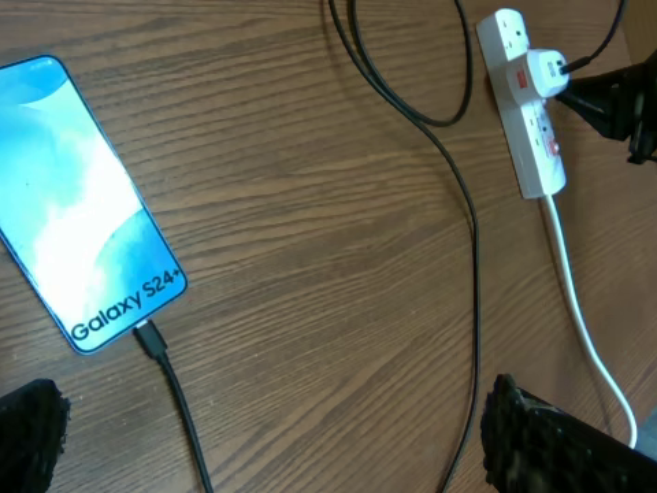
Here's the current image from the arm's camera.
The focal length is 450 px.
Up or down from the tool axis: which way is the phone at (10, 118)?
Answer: Up.
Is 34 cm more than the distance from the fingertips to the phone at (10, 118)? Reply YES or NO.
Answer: YES.
